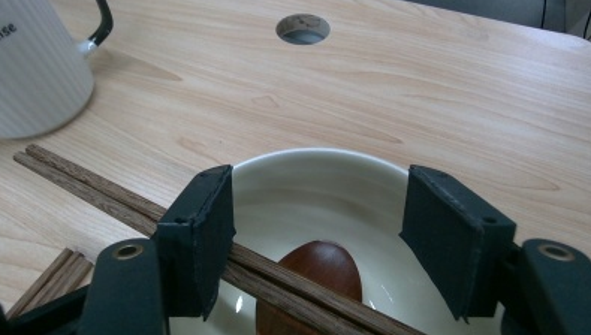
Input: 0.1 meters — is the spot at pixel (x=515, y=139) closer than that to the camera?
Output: No.
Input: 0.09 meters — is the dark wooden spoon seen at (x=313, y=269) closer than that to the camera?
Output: No.
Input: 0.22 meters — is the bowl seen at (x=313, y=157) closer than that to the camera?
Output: Yes.
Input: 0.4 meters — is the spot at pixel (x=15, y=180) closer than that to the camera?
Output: Yes.
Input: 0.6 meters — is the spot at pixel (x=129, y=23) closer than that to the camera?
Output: Yes.
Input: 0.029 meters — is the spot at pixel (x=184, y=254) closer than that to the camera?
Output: No.
